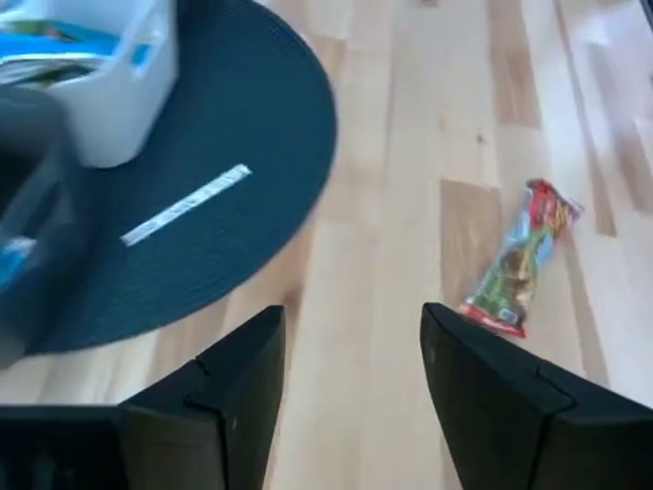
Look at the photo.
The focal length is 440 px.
What's the depth to pixel (524, 274)?
[A] 10.9 inches
[B] 17.7 inches
[A] 10.9 inches
Looking at this photo, what's the depth of pixel (290, 37)?
[A] 15.8 inches
[B] 7.2 inches
[A] 15.8 inches
If I drew a straight line from pixel (143, 146) to pixel (601, 166), how long would it be?
[A] 7.1 inches
[B] 3.5 inches
[C] 28.7 inches
[D] 14.3 inches
[D] 14.3 inches
Pixel (608, 266): more than 8 inches from the lens or not?
[A] Yes
[B] No
[A] Yes
